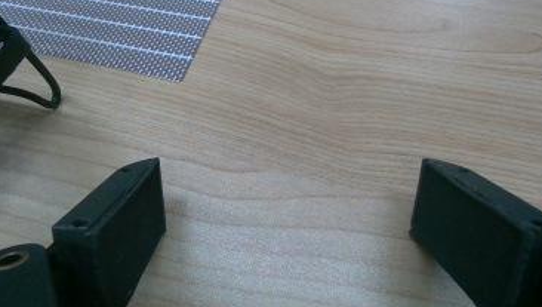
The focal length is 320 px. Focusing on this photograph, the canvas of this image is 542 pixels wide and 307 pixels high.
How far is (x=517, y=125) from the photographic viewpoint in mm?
124

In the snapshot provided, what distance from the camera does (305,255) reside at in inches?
3.88

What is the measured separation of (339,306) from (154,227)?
0.186ft

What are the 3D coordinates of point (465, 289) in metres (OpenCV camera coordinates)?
(0.043, 0.030, 0.072)

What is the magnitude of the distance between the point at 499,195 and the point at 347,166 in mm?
50

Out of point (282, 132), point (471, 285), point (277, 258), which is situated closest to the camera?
point (471, 285)

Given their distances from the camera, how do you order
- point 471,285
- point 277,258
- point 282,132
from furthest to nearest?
1. point 282,132
2. point 277,258
3. point 471,285

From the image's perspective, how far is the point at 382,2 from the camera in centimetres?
15.6

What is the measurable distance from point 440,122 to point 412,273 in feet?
0.193

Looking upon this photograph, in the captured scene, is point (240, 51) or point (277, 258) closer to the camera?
point (277, 258)

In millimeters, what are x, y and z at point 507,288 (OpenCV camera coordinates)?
(44, 25, 61)

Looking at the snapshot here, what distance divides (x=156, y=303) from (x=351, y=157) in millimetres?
78

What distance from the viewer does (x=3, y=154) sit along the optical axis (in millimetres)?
112

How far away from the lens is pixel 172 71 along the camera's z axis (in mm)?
132

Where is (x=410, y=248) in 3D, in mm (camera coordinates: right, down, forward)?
(43, 29, 100)

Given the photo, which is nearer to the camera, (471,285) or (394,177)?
(471,285)

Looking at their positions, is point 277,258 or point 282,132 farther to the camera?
point 282,132

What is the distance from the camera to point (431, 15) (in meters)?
0.153

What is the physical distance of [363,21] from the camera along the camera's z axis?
0.150 metres

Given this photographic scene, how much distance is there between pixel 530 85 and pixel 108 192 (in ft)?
0.524

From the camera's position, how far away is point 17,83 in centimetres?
12.8

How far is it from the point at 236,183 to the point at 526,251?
0.253ft

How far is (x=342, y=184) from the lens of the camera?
11.0 cm
